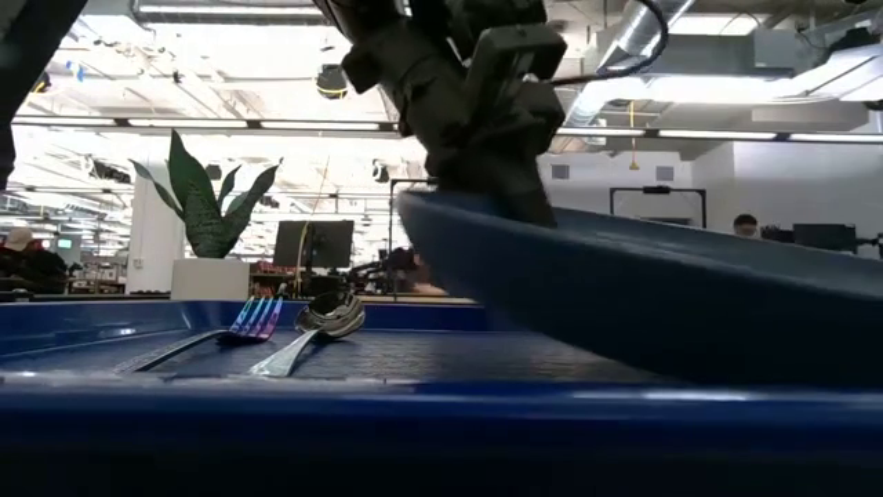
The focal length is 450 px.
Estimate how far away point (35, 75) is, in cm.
39.2
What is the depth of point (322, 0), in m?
0.356
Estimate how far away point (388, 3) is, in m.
0.341
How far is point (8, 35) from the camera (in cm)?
36.1
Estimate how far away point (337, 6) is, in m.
0.337
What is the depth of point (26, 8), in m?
0.363
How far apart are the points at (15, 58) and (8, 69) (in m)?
0.011
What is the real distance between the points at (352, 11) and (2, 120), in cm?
32.2
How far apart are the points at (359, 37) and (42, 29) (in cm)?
27.0
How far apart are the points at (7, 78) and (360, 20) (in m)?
0.303
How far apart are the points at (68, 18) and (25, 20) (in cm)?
3.4
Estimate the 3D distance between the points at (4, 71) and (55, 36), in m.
0.050
